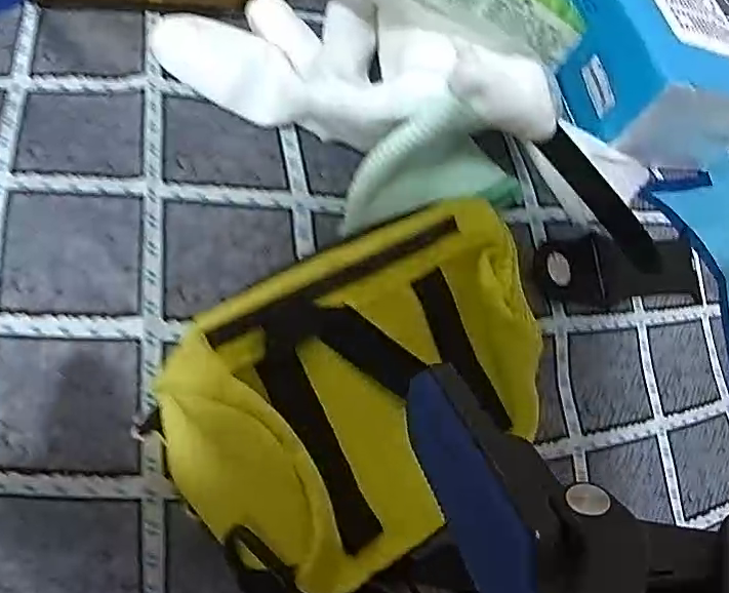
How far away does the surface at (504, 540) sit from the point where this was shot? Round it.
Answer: 8 centimeters
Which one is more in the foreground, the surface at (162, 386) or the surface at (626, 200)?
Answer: the surface at (162, 386)
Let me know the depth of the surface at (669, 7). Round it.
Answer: 21 centimeters
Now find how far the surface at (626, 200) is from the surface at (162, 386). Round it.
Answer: 18 centimeters
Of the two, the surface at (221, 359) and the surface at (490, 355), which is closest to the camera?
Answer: the surface at (221, 359)
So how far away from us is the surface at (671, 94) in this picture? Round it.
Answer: 20 centimeters
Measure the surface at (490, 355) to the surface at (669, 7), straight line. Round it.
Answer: 16 centimeters
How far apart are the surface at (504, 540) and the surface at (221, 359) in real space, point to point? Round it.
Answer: 7 centimeters
